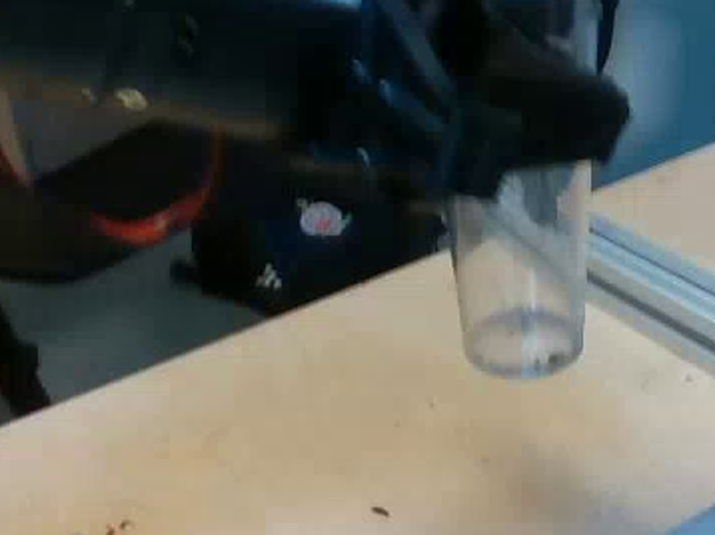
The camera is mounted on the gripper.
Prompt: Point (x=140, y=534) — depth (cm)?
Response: 49.5cm

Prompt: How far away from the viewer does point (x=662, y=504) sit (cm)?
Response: 47.2cm

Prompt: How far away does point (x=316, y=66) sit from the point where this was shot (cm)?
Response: 28.3cm

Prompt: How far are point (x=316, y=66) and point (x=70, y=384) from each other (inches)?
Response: 67.0in

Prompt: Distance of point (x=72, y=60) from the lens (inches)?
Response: 10.7in

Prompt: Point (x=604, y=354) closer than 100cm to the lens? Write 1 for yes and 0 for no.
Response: 1

